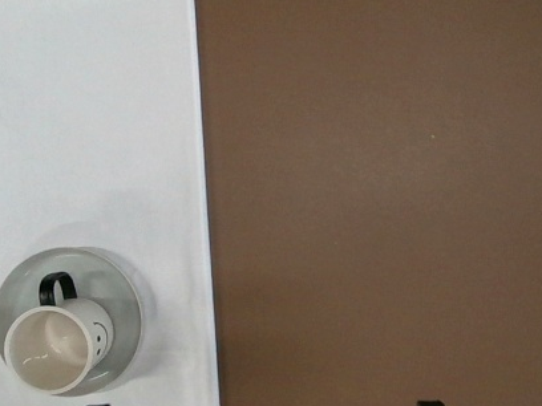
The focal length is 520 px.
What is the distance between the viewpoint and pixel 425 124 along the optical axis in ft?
2.057

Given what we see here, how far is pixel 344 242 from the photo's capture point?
63.0 cm

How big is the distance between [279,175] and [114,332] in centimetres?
28.2

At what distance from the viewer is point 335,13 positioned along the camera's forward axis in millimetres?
638

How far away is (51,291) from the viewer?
0.594m

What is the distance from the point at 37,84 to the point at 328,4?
1.229 ft

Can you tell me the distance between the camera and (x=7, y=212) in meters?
0.661

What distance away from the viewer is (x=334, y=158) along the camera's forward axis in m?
0.634

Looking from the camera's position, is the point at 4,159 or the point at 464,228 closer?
the point at 464,228

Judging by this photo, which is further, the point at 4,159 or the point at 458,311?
the point at 4,159

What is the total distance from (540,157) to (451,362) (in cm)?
27.8

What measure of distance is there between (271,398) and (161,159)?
32.8 cm

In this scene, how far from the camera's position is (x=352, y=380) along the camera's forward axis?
0.626m

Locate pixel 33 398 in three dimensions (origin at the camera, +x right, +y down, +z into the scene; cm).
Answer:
(-30.0, 24.9, 65.5)

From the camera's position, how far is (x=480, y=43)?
0.625 meters

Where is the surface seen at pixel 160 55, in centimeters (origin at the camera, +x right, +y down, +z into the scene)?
(-13.6, -18.3, 65.1)

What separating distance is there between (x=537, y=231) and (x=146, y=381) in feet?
1.710

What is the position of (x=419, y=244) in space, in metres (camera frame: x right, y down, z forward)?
(0.183, 0.052, 0.624)

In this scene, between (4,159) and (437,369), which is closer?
(437,369)

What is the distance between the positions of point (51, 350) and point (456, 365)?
1.646 feet

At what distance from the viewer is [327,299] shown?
0.630 metres
